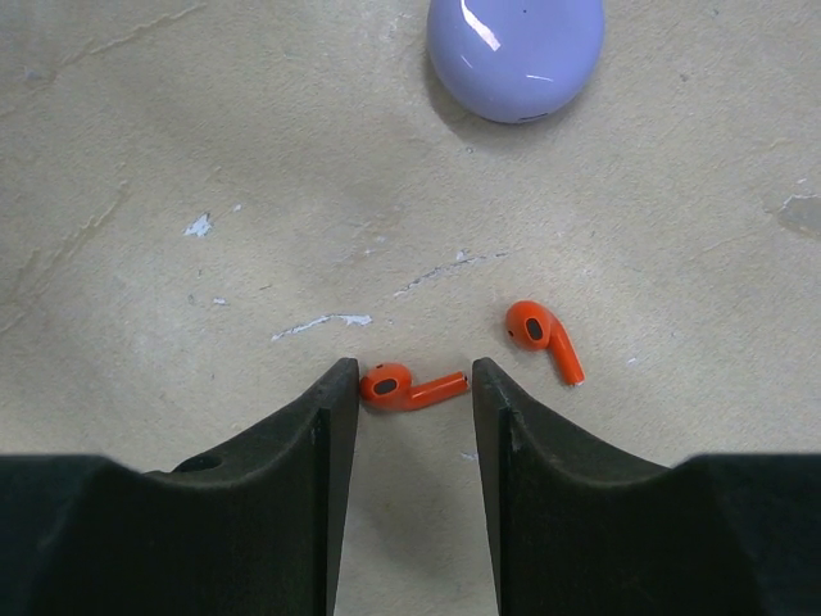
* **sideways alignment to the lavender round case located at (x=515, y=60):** Right 2.7 cm.
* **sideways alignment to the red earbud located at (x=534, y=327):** Right 3.4 cm.
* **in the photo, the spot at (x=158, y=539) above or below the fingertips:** Below.
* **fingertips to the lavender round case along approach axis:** 5.4 cm.
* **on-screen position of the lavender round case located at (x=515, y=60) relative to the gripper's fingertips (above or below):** Above.
